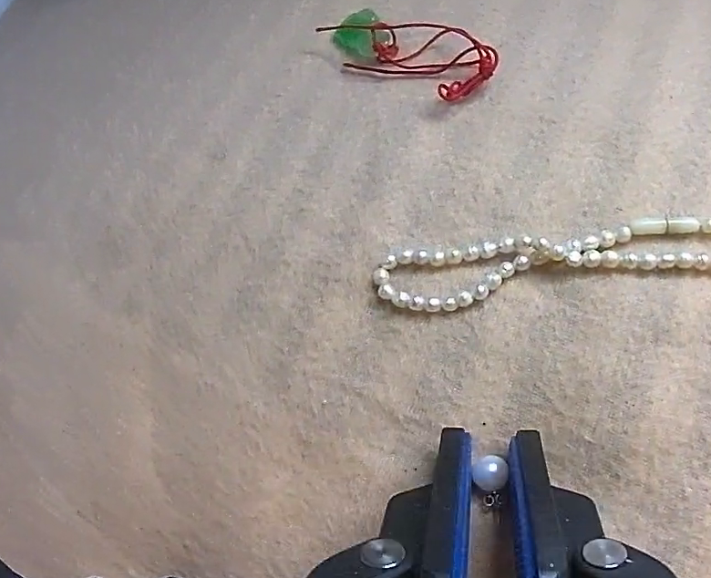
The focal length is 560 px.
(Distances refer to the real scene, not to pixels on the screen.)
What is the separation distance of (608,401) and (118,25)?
1.000 ft

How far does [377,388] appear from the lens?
13.5 centimetres

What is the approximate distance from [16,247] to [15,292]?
2.4cm

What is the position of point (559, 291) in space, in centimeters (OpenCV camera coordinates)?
(4.9, 0.1, 12.9)

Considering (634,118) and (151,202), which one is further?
(151,202)

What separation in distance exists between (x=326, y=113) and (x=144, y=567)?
0.151 meters

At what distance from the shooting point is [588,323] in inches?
4.85

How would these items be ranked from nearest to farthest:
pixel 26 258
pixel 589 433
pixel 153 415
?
pixel 589 433 < pixel 153 415 < pixel 26 258

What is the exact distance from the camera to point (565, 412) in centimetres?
11.7

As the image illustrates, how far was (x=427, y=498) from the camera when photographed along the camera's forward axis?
9.8 cm

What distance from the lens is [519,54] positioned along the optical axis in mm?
165

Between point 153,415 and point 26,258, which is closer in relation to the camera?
point 153,415

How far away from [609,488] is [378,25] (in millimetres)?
157

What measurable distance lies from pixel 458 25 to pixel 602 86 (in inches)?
2.31

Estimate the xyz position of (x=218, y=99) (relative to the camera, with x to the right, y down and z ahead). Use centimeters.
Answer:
(-5.6, -7.2, 20.5)

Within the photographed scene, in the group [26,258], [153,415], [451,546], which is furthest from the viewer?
[26,258]

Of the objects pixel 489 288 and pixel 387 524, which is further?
pixel 489 288

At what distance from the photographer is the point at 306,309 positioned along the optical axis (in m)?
0.152

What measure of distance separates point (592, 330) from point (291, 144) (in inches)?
4.41

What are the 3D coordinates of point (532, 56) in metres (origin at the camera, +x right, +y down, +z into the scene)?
(0.054, -0.075, 0.163)

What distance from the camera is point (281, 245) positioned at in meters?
0.164

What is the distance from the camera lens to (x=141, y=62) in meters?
0.242

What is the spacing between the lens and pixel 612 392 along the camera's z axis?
0.115m
